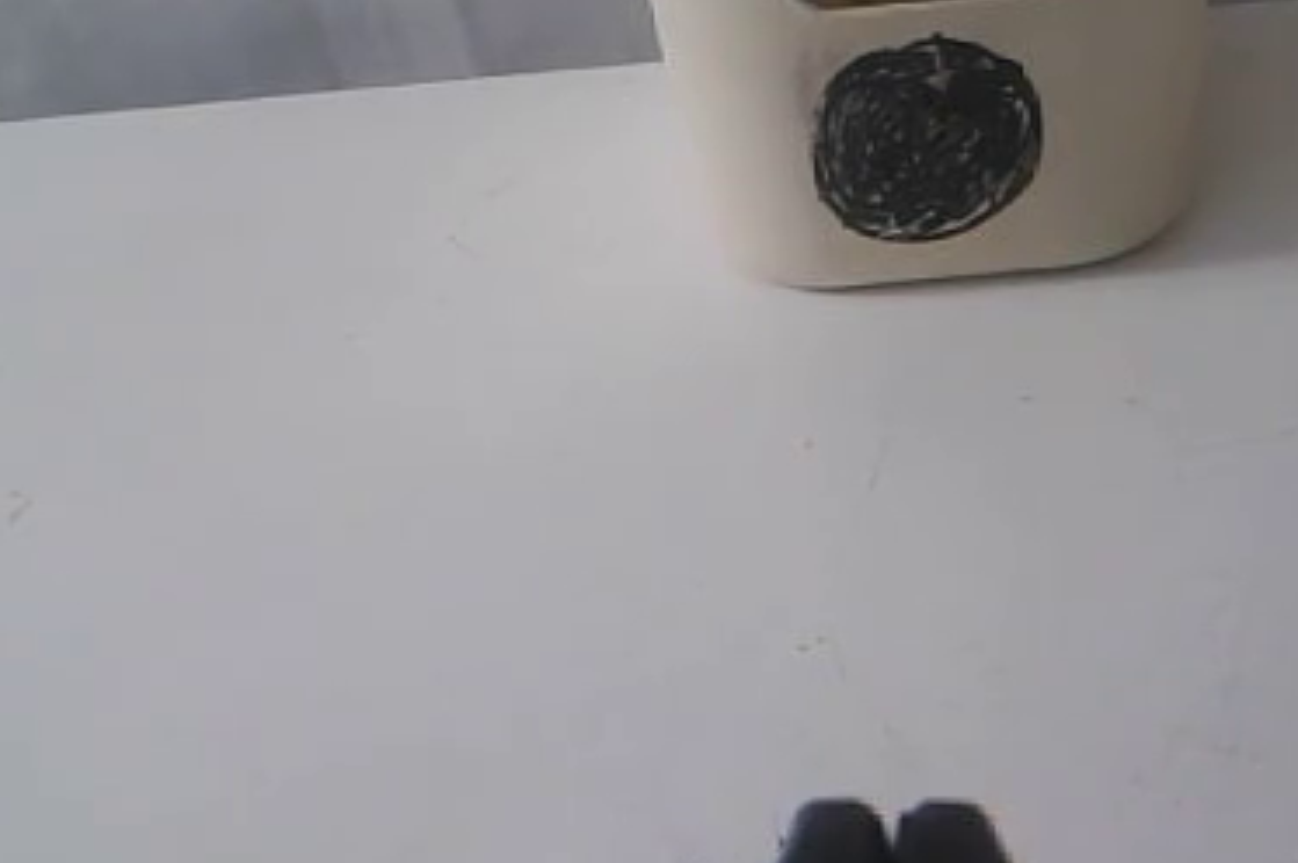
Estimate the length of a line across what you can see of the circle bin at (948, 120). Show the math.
Actual span ≈ 15.5 cm
Edge pixels: (652, 0), (1205, 0)
Span in the image = 1205 - 652 = 553 px
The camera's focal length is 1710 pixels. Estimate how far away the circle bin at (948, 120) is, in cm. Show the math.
Depth = focal length · actual span / span in the image = 1710 · 15.5 / 553 = 47.9 cm
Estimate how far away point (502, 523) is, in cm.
44.5
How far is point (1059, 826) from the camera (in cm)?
33.7
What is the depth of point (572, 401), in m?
0.49
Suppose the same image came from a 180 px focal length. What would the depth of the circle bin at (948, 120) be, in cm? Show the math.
Depth = focal length · actual span / span in the image = 180 · 15.5 / 553 = 5.0 cm
